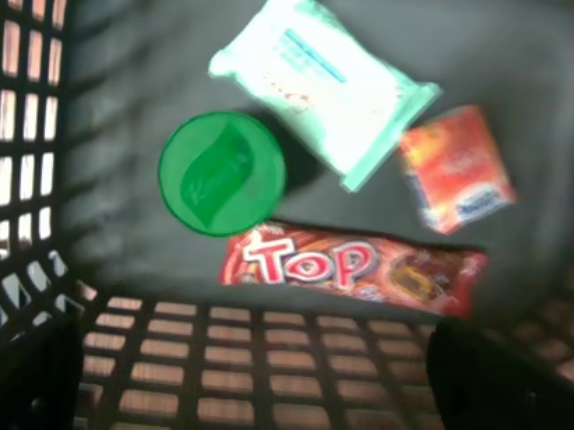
- Is the red packet near column 449, row 150 less than 190 mm from where the fingers end?
- No
